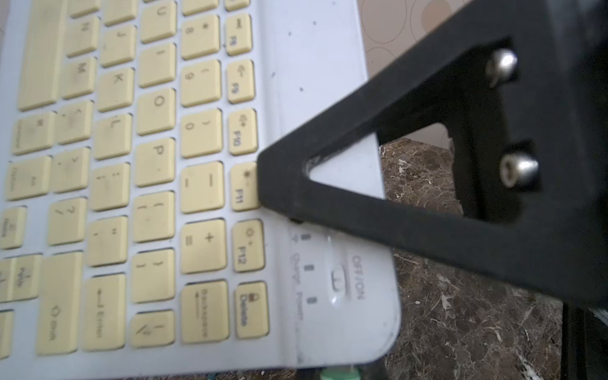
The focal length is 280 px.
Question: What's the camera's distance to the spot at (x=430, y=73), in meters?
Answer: About 0.062 meters.

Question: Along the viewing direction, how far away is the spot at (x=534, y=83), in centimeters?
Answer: About 4.9 centimeters.

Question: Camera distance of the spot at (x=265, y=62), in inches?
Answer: About 3.7 inches.

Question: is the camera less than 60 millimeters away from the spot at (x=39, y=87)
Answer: Nope.

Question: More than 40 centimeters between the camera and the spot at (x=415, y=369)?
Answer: Nope.

